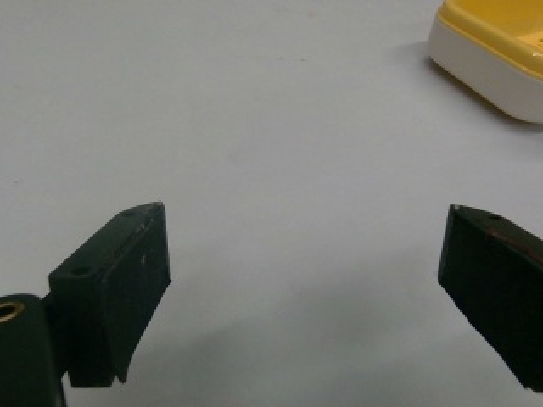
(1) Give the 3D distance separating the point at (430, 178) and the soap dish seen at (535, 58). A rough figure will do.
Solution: 0.11 m
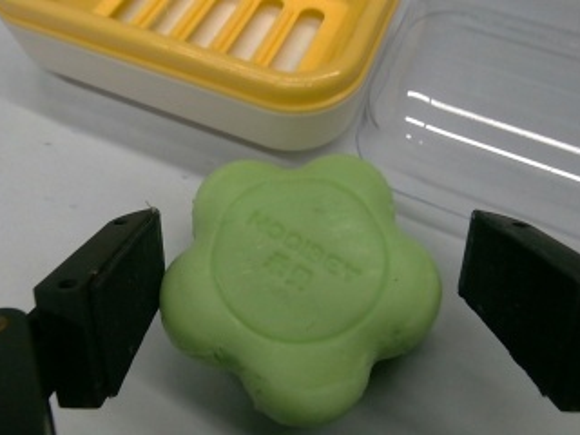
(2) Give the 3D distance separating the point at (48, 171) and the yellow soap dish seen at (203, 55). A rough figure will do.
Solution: 0.07 m
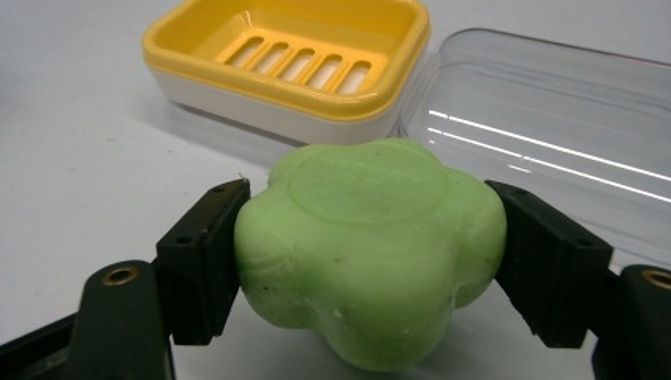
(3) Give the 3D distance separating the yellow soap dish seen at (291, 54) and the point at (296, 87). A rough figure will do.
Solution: 0.07 m
